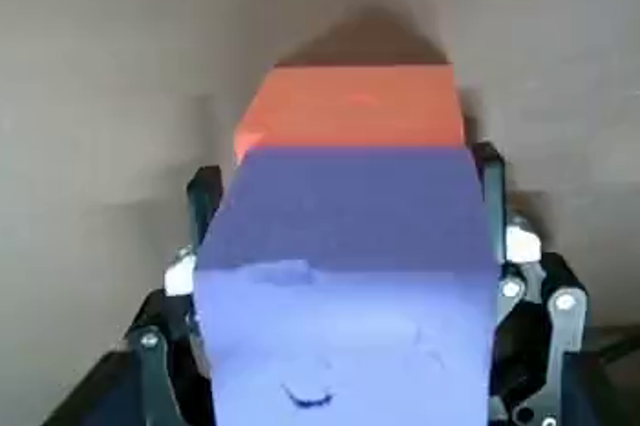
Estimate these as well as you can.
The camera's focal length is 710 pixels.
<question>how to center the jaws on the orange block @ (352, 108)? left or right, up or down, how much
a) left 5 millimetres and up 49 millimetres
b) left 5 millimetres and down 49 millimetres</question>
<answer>a</answer>
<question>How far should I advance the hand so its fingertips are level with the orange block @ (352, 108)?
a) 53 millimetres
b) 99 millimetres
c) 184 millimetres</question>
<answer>a</answer>
